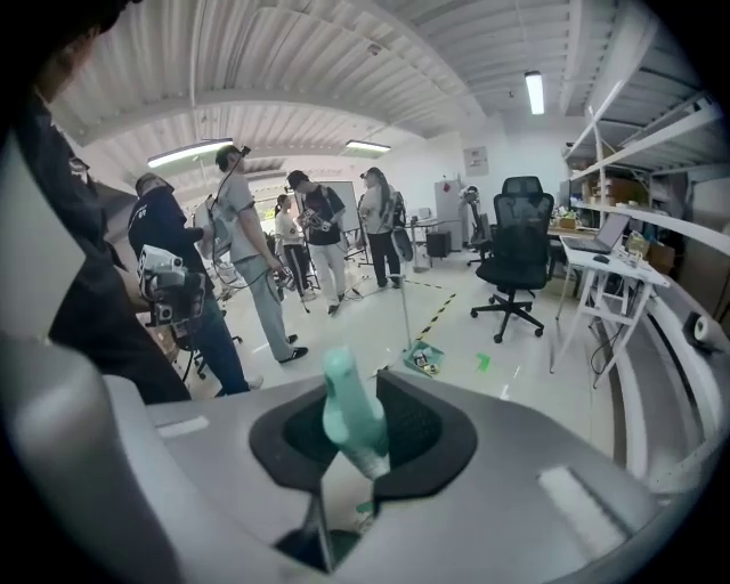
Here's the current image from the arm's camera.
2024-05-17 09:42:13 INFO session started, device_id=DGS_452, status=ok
Q1. How far is it from the dustpan @ column 424, row 363 over to the spot at column 313, row 159, in feet?
A1. 18.3 feet

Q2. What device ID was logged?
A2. DGS_452

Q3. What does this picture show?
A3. A fisheye view over a gripper with a teal object in its middle, facing a white room where several people stand near an office chair and a desk.

Q4. Given the dustpan @ column 424, row 363 and the spot at column 477, row 175, return the one farther from the camera.
A4. the spot at column 477, row 175

Q5. please estimate depth for the spot at column 313, row 159
Report lengths in feet.
A5. 13.6 feet

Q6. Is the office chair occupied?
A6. No, it's empty.

Q7. How far back from the lens is the spot at column 391, row 298, in feet?
A7. 7.3 feet

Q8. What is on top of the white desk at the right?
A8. A laptop.

